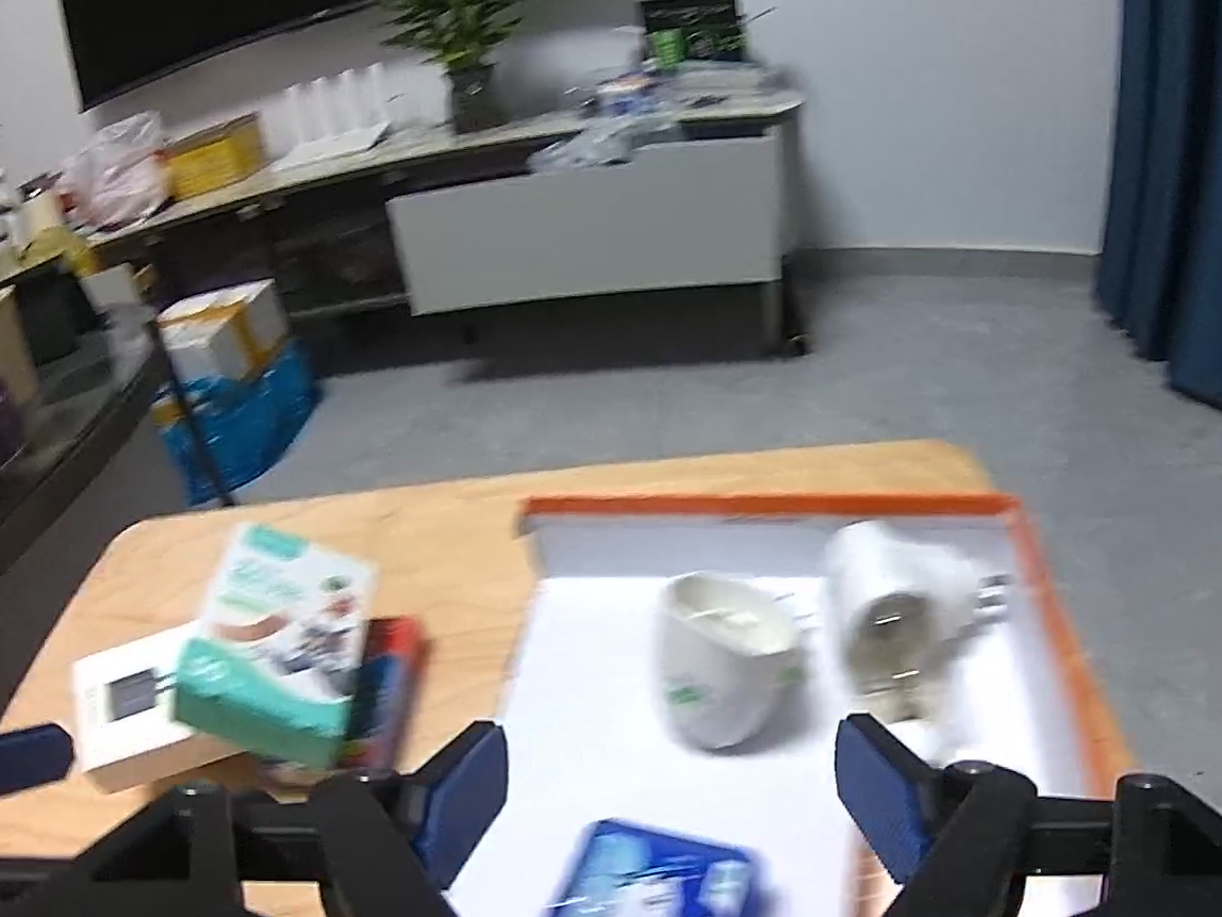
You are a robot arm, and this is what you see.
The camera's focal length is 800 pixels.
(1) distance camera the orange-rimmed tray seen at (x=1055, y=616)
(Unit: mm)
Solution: I'd say 282 mm.
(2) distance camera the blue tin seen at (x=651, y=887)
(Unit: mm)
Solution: I'd say 224 mm.
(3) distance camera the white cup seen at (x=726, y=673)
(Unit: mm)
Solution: I'd say 269 mm.
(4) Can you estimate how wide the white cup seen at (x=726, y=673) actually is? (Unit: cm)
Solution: My estimate is 5.3 cm.
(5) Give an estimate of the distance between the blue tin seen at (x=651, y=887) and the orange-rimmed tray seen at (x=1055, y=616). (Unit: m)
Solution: Estimated: 0.182 m.
